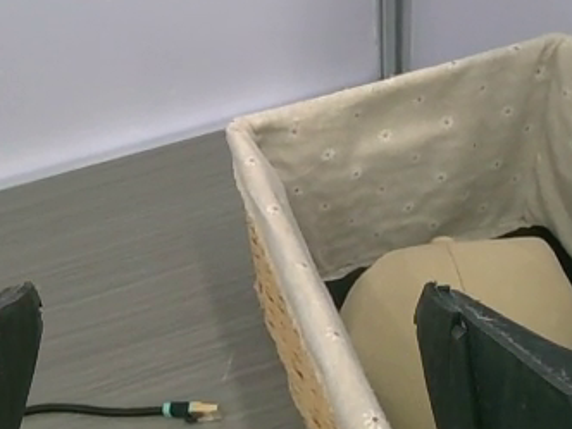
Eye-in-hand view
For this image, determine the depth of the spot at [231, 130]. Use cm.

43.2 cm

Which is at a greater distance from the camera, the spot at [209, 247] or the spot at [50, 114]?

the spot at [50, 114]

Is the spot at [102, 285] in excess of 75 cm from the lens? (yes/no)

no

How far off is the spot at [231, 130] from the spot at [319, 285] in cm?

14.1 cm

